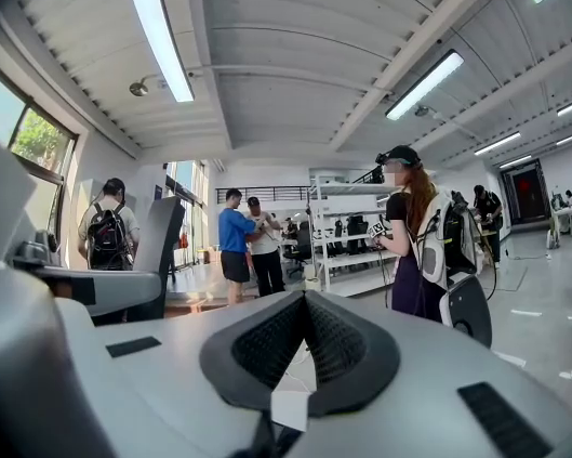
How far off is the point at [409, 140] from whoever took this picture in m? Digits only.
2.63
Measure how far the point at [178, 89] and the point at [361, 141] are from each other. Answer in m. Digits only.
3.17
Could you work out the distance between the point at [212, 253] and the point at [244, 145] in m? Digits only.
4.98
